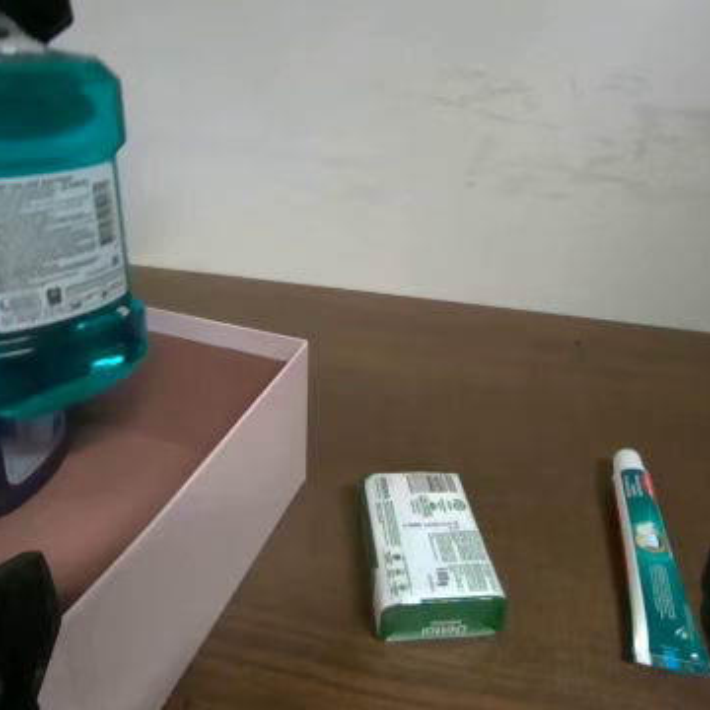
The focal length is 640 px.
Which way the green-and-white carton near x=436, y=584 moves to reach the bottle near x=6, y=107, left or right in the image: left.
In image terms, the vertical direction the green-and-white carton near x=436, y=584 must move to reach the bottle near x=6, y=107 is up.
